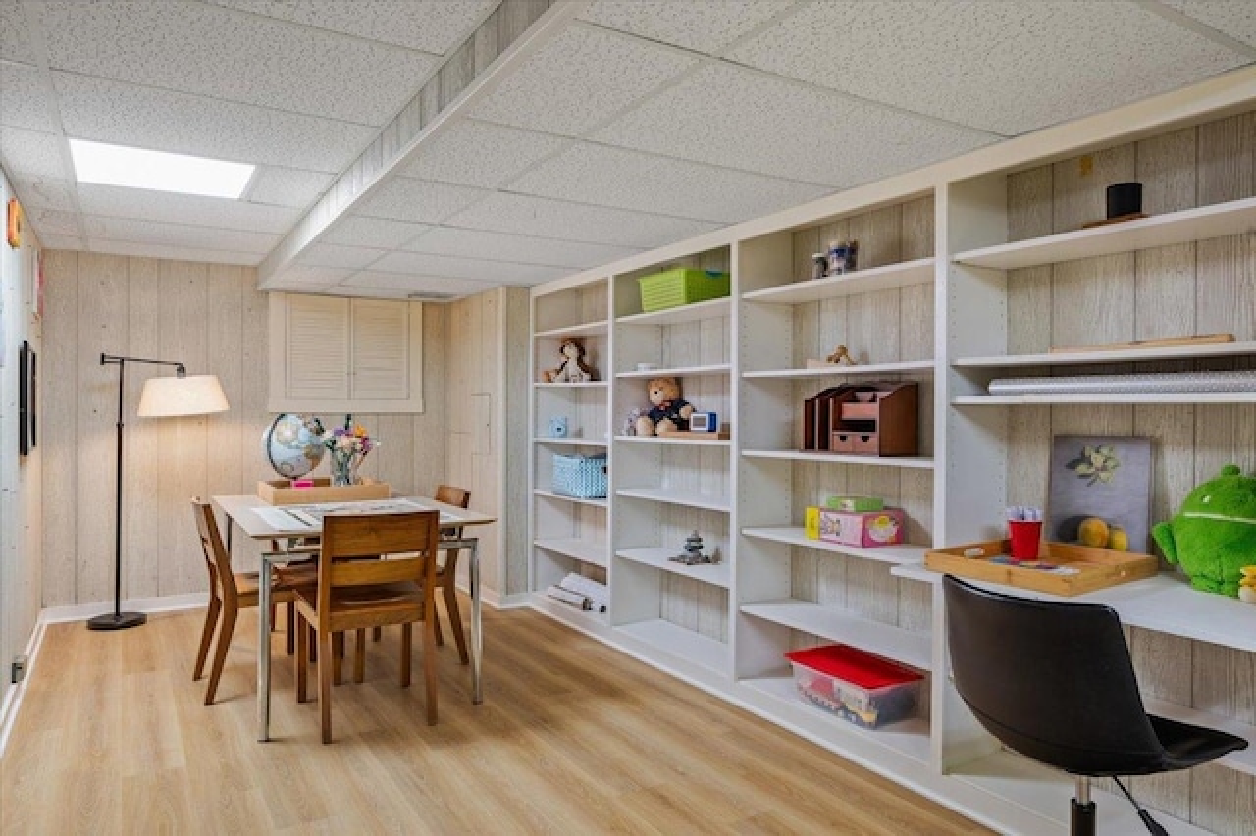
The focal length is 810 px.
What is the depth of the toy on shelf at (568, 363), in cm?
508.2
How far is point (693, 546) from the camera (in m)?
4.117
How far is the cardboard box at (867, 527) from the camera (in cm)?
304.3
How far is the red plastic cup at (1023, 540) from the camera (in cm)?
245.9
